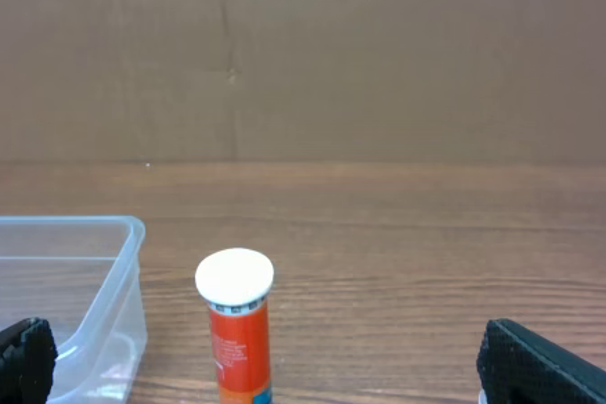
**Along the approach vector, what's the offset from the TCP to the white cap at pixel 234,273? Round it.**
9 cm

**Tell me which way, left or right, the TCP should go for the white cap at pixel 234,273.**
left

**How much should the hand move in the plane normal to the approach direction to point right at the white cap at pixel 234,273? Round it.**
1 cm left, 5 cm down

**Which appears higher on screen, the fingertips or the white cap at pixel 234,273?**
the white cap at pixel 234,273

